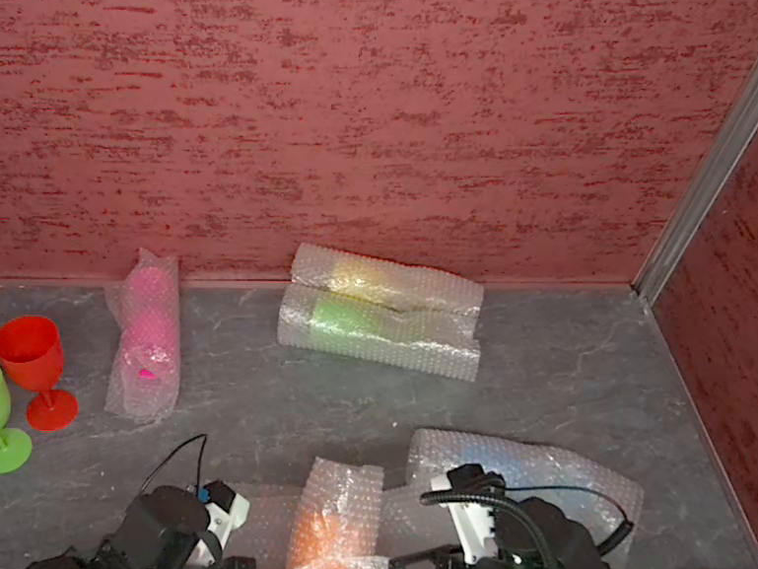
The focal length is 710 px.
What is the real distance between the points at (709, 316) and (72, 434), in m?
0.992
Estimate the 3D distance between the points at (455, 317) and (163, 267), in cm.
47.3
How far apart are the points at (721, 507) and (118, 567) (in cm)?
83.9
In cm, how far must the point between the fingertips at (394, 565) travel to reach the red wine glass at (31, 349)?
54.6
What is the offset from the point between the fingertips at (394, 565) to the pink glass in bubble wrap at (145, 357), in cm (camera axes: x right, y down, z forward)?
-31.5, -21.9, 27.5
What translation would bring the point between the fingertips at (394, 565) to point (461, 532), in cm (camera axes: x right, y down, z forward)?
5.1, -5.5, -7.9
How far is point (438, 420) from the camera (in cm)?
106.3
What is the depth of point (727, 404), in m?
1.066
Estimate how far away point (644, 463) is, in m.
1.020
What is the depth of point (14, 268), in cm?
125.7
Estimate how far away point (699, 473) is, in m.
1.011
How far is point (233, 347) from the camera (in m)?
1.149
